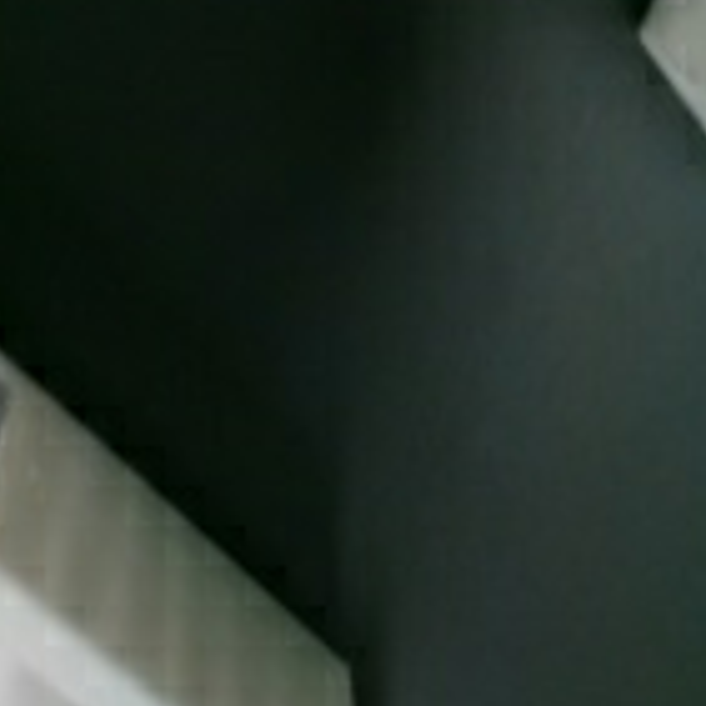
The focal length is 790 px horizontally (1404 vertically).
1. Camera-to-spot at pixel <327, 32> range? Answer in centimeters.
Measured from the camera, the spot at pixel <327, 32> is 12.7 cm away.
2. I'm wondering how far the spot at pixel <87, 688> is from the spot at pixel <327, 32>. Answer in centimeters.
Straight-line distance, the spot at pixel <327, 32> to the spot at pixel <87, 688>: 6.9 cm.
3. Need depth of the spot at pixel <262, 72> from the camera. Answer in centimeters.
Seen from the camera, the spot at pixel <262, 72> lies at a depth of 12.8 cm.
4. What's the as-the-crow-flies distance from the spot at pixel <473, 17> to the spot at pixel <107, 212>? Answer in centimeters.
The spot at pixel <107, 212> lies at a distance from the spot at pixel <473, 17> of about 6.2 cm.
